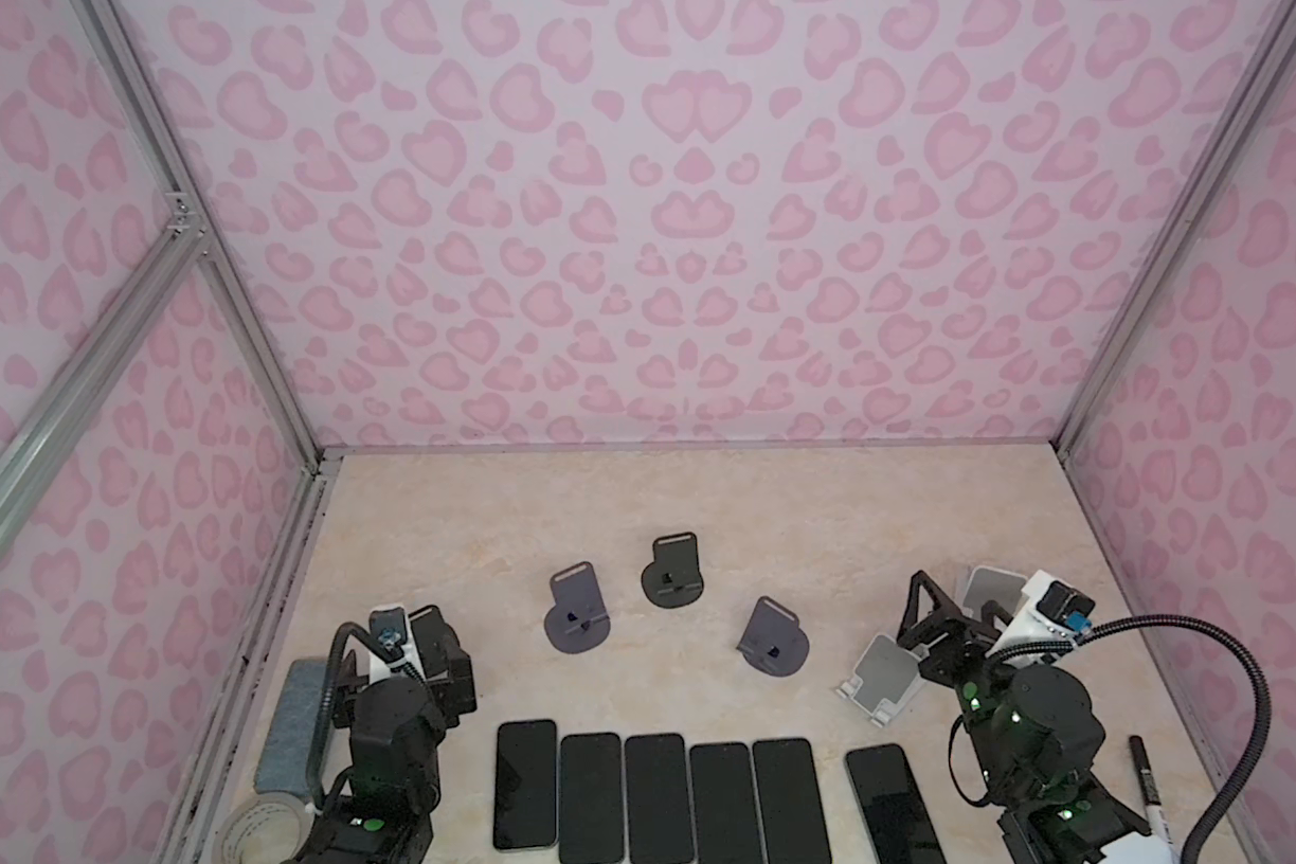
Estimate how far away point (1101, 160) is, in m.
0.93
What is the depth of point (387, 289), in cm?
104.5
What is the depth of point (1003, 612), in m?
0.79
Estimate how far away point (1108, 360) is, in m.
1.13
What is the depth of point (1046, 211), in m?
0.98
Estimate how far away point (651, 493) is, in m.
1.18
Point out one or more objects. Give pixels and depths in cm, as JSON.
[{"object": "back left round stand", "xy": [578, 621], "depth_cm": 97.6}, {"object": "centre round black stand", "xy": [672, 578], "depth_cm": 102.3}]
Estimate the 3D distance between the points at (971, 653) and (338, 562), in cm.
82.4
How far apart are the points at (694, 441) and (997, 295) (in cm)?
47.6
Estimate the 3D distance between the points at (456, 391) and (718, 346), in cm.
39.1
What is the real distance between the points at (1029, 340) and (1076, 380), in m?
0.13
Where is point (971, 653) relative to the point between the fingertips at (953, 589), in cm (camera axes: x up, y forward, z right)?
-4.9, -9.1, -1.9
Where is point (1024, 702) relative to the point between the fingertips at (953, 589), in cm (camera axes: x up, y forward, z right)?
-6.7, -19.8, -2.3
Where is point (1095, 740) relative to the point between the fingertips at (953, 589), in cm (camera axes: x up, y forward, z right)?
-9.1, -21.7, 2.0
